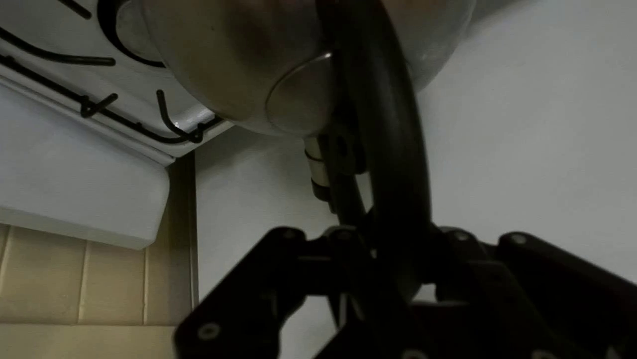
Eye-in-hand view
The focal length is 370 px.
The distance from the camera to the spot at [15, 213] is 34 centimetres.
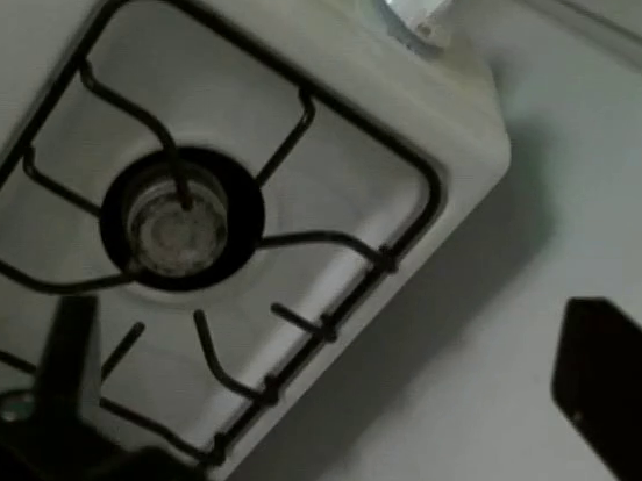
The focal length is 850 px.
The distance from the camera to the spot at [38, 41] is 42 centimetres.
